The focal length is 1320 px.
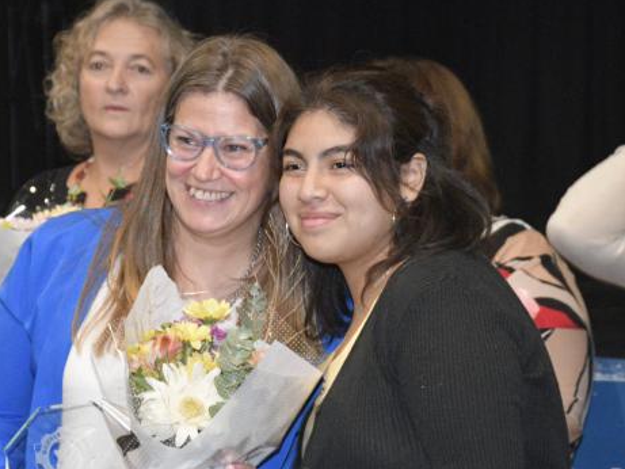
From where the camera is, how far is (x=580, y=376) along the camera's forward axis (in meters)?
2.86

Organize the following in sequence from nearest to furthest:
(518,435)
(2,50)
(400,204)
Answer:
(518,435) < (400,204) < (2,50)

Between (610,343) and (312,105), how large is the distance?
307cm

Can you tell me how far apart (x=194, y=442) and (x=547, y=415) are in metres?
0.47

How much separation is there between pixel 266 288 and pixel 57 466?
46 centimetres

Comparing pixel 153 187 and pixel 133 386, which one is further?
pixel 153 187

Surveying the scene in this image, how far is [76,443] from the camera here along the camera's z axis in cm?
193

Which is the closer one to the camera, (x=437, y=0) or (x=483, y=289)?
(x=483, y=289)

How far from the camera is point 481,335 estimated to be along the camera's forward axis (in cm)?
164

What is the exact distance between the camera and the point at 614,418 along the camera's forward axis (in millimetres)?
3625

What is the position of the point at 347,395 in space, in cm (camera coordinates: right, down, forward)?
(5, 22, 177)

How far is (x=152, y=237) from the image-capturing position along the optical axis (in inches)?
87.3

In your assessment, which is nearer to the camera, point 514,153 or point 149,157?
point 149,157

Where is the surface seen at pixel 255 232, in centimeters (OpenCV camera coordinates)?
(-10, 0, 225)

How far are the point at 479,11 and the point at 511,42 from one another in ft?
0.59

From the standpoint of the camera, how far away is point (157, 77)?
319 cm

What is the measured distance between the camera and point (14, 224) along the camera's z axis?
2808mm

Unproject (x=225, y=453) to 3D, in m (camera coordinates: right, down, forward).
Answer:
(-0.12, 0.30, 1.83)

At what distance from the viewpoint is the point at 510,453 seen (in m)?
1.61

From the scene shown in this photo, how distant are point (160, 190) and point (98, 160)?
3.41 ft

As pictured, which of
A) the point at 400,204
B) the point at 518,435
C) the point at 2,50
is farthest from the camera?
the point at 2,50

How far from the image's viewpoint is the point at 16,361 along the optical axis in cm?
220

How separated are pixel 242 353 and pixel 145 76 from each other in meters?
1.51
